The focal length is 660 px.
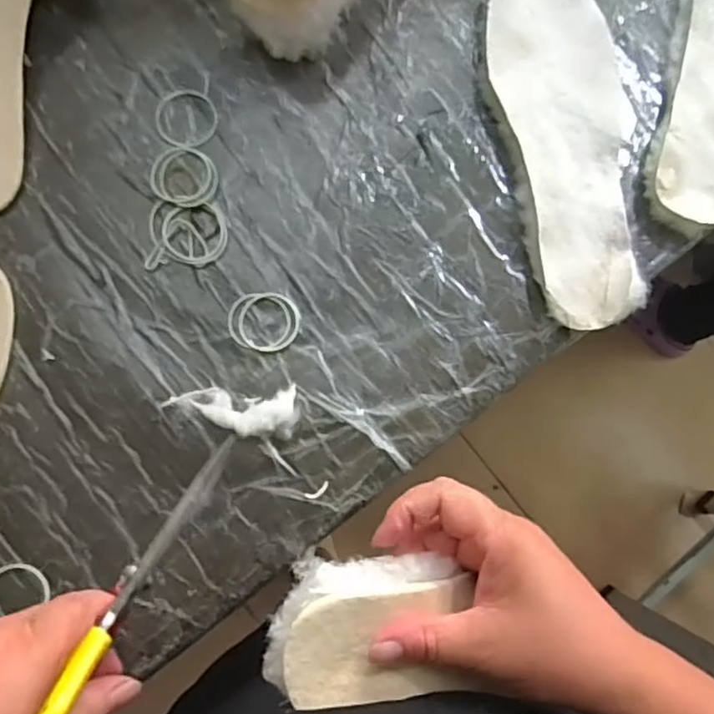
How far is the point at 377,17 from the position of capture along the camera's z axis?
1.643ft

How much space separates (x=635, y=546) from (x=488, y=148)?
3.119 ft

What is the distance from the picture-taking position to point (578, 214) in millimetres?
464

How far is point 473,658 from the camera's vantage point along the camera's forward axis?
0.265m

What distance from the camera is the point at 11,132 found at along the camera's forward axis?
485mm

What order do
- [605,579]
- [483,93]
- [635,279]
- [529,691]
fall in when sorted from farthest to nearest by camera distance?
[605,579], [483,93], [635,279], [529,691]

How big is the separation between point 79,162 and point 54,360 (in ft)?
0.456

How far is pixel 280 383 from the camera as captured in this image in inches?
18.43

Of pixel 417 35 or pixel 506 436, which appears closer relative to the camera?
pixel 417 35

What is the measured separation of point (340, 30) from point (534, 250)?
0.208 metres

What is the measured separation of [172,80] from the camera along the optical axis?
498mm

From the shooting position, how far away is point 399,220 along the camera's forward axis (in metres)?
0.483

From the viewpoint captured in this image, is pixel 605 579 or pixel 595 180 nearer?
pixel 595 180

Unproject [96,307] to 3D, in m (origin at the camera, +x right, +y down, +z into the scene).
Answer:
(-0.175, -0.032, 0.479)

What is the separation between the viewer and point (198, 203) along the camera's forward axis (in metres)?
0.488

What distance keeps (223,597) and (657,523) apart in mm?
1006

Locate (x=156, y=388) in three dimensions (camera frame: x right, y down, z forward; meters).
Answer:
(-0.135, 0.023, 0.470)

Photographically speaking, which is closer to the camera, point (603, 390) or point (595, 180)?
point (595, 180)

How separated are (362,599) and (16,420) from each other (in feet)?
0.980

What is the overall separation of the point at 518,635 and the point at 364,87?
1.286 feet

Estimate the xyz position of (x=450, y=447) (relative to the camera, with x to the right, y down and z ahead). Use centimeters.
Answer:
(16.8, 16.1, 115.7)

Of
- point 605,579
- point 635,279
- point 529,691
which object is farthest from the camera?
point 605,579

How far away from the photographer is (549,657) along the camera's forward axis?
257 mm
